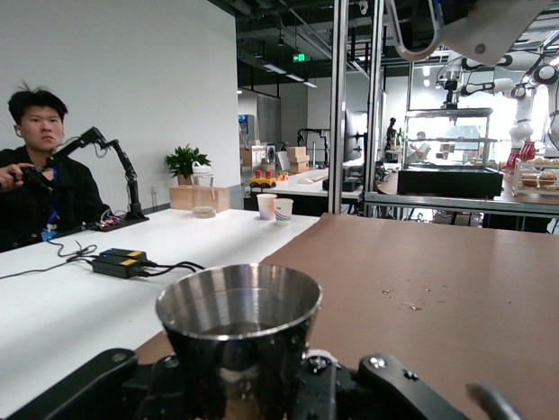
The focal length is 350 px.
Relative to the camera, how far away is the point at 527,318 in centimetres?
56.3

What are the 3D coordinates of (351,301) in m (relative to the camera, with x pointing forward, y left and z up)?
(0.634, -0.132, -0.168)

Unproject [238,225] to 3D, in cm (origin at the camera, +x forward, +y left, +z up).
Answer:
(121.7, 14.4, -5.5)

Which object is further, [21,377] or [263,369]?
[21,377]

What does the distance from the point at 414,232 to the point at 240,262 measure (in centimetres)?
56.4

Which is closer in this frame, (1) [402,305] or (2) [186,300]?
(2) [186,300]

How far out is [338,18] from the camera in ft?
3.813

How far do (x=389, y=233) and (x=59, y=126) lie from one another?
1349mm

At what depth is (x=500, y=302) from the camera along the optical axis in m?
0.622

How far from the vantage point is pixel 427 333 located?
527 millimetres

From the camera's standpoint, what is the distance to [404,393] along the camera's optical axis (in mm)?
90

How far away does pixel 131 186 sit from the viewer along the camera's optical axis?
129.0 centimetres

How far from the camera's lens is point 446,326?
1.785 ft

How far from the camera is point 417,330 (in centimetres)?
53.6

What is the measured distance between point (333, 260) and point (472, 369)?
43.0 cm

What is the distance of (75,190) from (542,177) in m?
2.202

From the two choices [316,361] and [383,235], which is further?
[383,235]

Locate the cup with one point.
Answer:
[238, 330]
